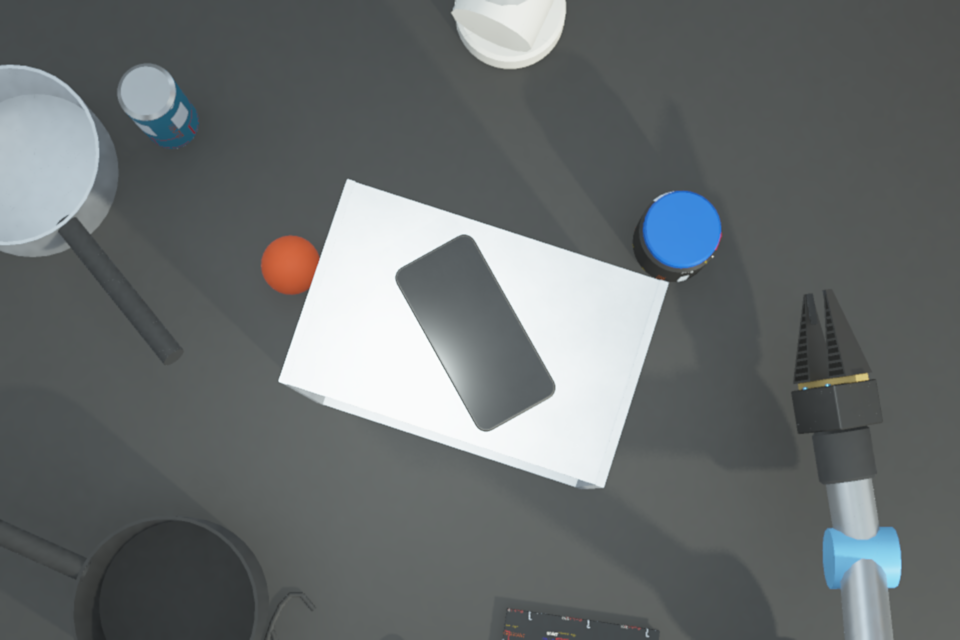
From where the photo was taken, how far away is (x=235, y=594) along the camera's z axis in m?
1.607

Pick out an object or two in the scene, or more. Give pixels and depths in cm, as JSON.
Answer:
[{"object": "can", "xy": [158, 106], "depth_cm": 152.5}, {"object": "phone", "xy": [475, 333], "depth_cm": 132.3}]

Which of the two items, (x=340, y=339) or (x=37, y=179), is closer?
(x=340, y=339)

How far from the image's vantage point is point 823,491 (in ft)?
5.314

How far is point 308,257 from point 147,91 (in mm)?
215

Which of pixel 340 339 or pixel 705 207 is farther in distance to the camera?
pixel 705 207

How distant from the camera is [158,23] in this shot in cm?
167.0

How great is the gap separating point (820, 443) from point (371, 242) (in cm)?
46.0

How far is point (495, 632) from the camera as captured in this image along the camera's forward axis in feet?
5.272

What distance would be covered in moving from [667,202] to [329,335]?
0.386 metres

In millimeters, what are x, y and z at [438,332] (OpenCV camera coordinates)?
(-33, 10, 1323)

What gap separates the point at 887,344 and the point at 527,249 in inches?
18.58

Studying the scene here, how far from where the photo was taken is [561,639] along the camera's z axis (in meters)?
1.595

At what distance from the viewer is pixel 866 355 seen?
5.359 ft

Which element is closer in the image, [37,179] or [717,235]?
[717,235]

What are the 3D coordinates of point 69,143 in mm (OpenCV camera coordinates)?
(-404, -174, 1654)

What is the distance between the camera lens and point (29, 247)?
1580 millimetres

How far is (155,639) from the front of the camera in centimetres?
160.3
